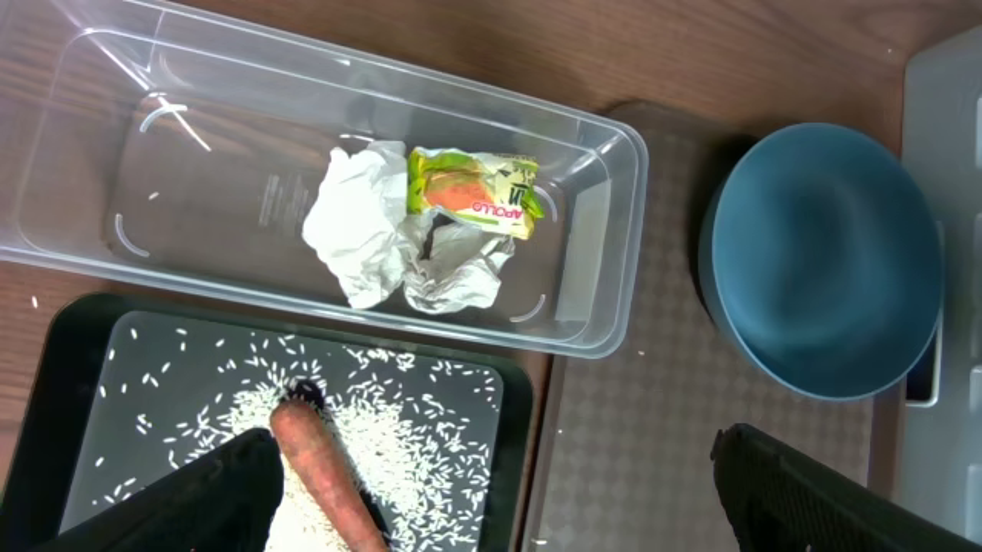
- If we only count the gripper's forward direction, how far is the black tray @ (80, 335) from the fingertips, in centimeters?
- 17.2 cm along the approach axis.
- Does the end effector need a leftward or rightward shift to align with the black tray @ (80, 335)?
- Left, as far as I can tell.
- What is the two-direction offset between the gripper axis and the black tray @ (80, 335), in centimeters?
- Shift 24.1 cm to the left and 8.5 cm down.
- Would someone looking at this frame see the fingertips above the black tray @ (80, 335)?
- No.
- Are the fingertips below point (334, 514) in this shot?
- No.
